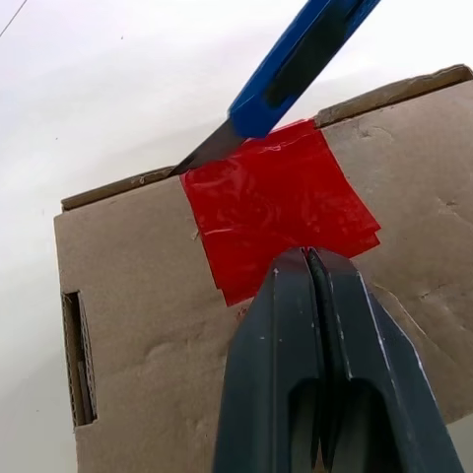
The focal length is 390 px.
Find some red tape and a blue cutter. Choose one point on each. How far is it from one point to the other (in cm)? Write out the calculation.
Red tape: pixel (279, 196), depth ≈ 11.8 cm
Blue cutter: pixel (325, 24), depth ≈ 9.9 cm
Difference in the image plane ≈ 4.4 cm
Depth difference = 11.8 − 9.9 = 1.9 cm
Distance = √(difference in the image plane² + depth difference²) = √(4.4² + 1.9²) = 4.8 cm
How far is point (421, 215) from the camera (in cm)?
11.0
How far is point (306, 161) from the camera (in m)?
0.124
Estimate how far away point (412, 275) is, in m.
0.100
